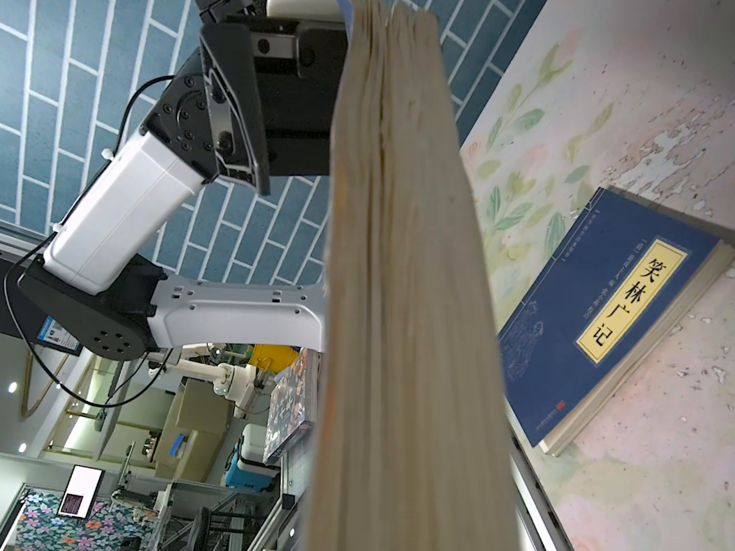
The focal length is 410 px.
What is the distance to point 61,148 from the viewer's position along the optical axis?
2.063 ft

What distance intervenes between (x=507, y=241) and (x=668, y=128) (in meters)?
0.172

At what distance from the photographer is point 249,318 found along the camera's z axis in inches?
16.53

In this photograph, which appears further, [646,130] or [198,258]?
[198,258]

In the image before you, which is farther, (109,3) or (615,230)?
(109,3)

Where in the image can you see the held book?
(406, 313)

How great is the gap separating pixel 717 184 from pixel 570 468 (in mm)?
220

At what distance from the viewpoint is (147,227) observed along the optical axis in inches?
13.51

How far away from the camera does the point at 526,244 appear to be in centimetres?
44.6

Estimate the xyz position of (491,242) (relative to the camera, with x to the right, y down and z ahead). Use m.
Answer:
(0.150, -0.035, 0.503)

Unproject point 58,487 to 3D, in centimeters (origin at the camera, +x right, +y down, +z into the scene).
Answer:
(-214.2, 138.3, 273.9)

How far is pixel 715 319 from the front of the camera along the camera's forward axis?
265 millimetres

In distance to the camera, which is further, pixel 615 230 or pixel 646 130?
pixel 646 130

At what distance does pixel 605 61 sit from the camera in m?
0.443

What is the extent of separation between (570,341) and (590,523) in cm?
12.8

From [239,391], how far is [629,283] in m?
1.226

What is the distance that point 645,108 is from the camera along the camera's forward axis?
377 millimetres

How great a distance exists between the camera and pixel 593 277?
1.123 feet
